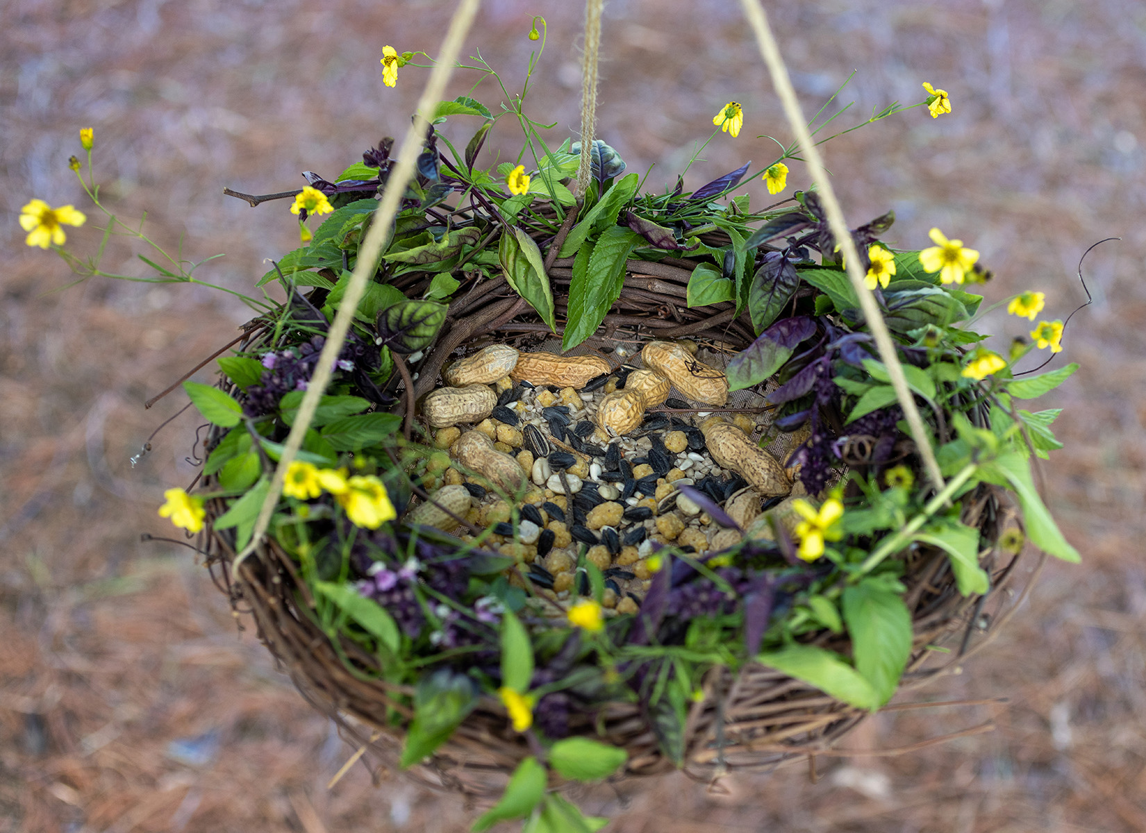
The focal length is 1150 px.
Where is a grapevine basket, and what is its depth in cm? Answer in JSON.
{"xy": [726, 695], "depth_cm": 41.9}
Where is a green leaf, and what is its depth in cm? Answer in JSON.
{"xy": [597, 283], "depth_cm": 53.5}
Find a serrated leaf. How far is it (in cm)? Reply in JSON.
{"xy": [878, 635], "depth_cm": 41.4}
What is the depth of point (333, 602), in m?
0.431
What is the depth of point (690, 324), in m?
0.566
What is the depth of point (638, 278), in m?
0.552
